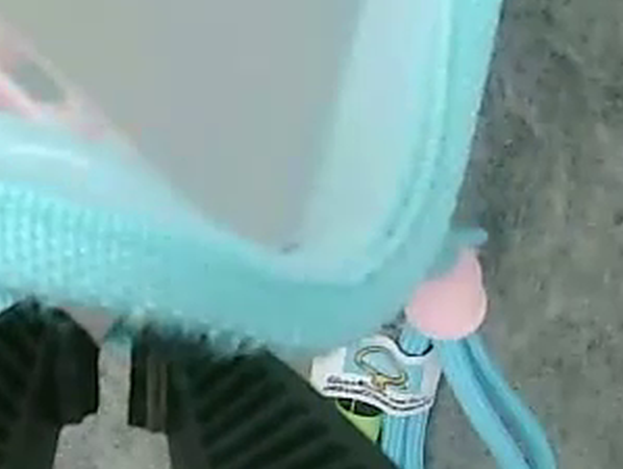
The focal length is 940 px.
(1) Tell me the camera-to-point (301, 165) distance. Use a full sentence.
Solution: The z-distance from the camera to point (301, 165) is 0.218 m.
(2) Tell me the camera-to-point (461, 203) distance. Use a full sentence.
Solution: The z-distance from the camera to point (461, 203) is 0.228 m.
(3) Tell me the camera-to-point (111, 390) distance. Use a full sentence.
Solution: The z-distance from the camera to point (111, 390) is 0.231 m.
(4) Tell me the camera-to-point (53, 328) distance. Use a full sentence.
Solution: The z-distance from the camera to point (53, 328) is 0.118 m.
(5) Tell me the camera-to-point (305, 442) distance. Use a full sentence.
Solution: The z-distance from the camera to point (305, 442) is 0.104 m.
